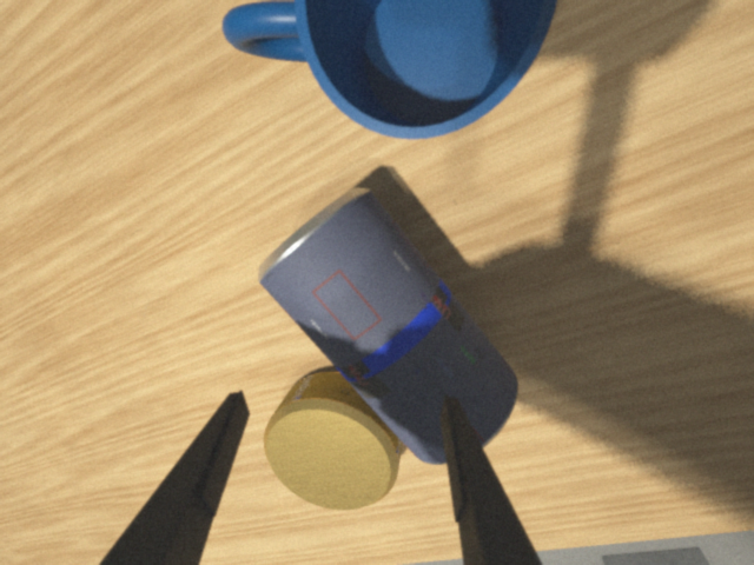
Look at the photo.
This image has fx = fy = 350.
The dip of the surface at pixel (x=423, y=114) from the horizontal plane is 0 degrees.
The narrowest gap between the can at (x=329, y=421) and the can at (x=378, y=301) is 13 millimeters.
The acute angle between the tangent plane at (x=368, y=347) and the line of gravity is 89 degrees.
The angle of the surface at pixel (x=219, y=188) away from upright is 90 degrees.
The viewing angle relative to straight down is 23 degrees.
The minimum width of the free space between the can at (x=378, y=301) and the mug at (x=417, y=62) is 25 millimeters.
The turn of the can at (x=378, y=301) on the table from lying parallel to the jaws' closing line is 49 degrees.
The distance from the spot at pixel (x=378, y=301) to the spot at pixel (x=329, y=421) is 98 millimeters.
